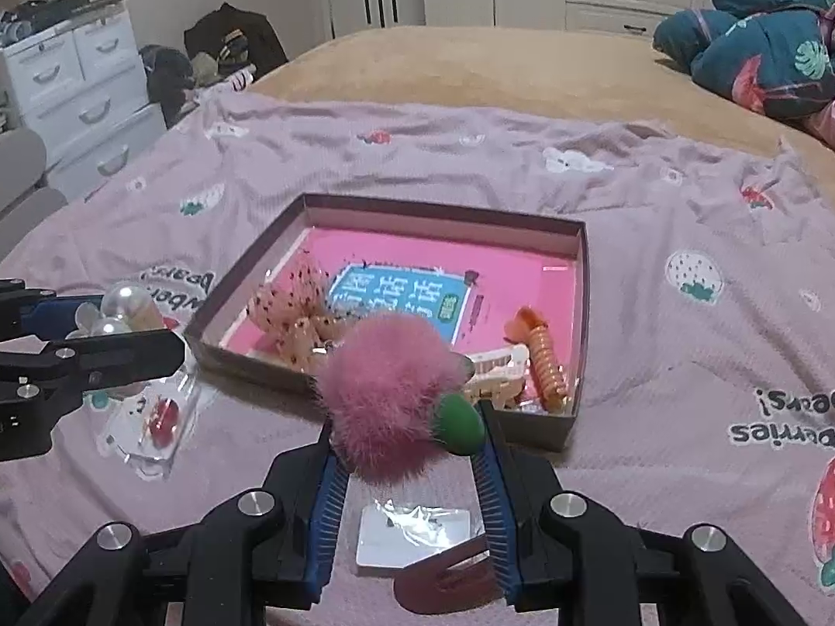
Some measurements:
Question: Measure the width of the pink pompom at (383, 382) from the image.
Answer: 3.3 cm

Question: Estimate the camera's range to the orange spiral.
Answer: 36.0 cm

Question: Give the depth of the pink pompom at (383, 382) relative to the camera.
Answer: 9.9 cm

